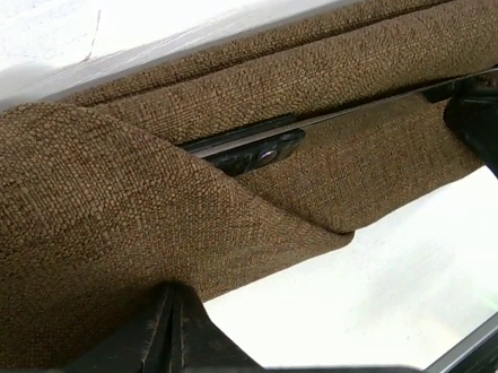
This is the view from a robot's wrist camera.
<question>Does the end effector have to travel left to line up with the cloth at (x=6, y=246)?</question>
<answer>Yes</answer>
